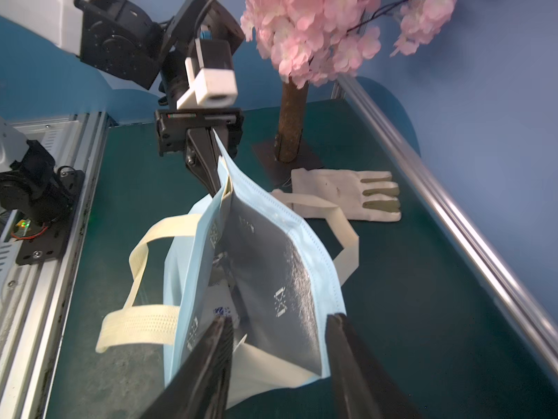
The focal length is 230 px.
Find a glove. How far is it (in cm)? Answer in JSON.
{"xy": [363, 192], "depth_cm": 55.1}
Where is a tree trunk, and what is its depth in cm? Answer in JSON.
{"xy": [293, 98], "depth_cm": 46.1}
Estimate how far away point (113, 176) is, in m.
0.55
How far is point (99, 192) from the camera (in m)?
0.53
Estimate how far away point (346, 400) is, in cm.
7.3
